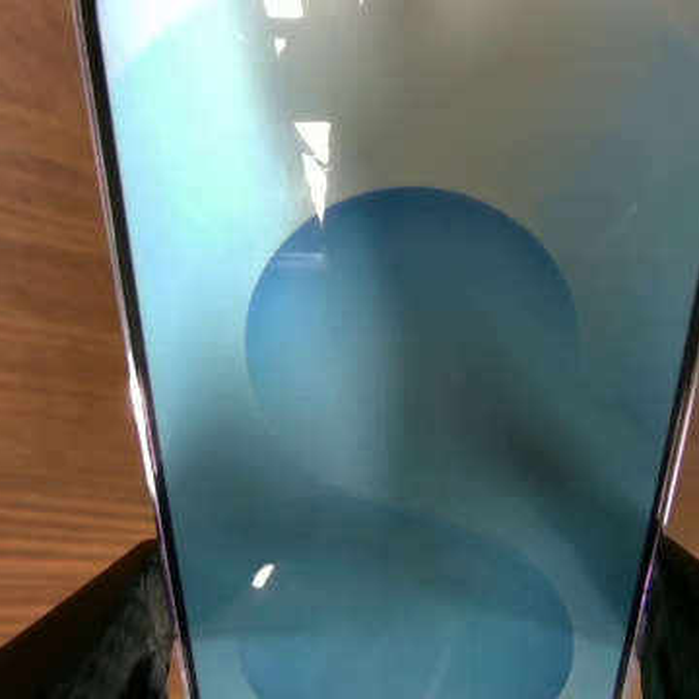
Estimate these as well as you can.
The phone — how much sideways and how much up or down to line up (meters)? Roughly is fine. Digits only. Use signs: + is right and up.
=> [0.00, 0.06]
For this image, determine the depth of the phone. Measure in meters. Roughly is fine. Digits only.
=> 0.07
